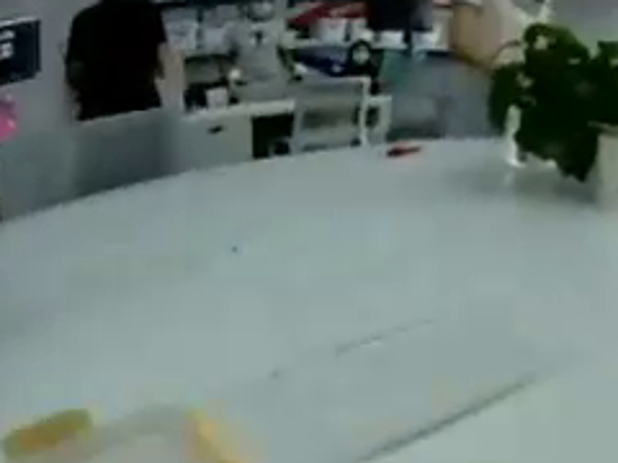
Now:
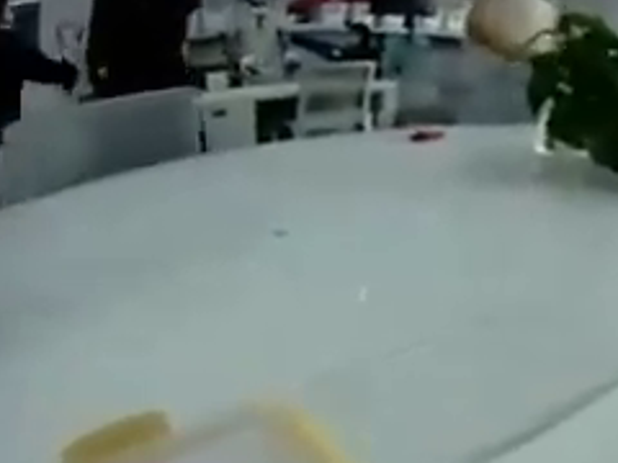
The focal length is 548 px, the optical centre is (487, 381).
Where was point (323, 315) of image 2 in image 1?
[254, 323]
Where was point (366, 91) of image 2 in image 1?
[362, 106]
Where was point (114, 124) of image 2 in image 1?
[104, 143]
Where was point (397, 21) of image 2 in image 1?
[396, 37]
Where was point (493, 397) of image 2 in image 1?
[391, 398]
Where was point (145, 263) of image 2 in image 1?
[110, 277]
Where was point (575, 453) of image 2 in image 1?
[459, 453]
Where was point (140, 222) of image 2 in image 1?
[114, 238]
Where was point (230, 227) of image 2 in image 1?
[192, 242]
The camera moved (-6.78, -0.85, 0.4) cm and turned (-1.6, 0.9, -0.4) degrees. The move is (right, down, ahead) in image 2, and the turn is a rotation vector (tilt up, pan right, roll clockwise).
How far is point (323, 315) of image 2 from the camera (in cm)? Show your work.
Same point in image 1: (254, 323)
Lens distortion: too large to triangulate
Depth ≈ 39.9 cm
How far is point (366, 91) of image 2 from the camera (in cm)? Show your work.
Same point in image 1: (362, 106)
Lens distortion: too large to triangulate
Depth ≈ 284.3 cm
